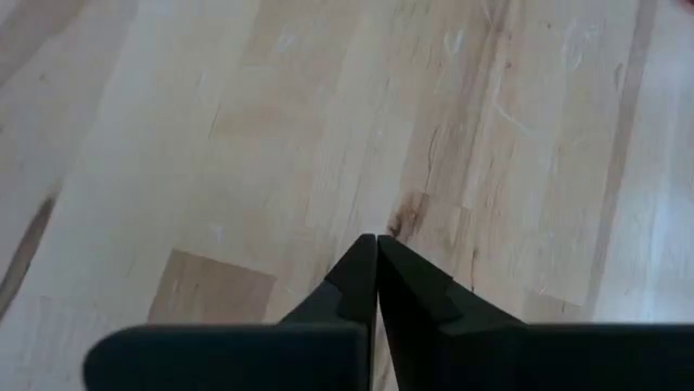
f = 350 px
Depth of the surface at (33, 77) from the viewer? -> about 13.2 cm
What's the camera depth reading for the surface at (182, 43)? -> about 14.9 cm
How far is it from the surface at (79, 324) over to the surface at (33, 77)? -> about 9.5 cm
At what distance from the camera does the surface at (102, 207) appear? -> about 13.6 cm
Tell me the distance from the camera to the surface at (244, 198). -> about 15.2 cm
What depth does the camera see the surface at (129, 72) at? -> about 14.2 cm
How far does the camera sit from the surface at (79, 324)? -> about 13.1 cm
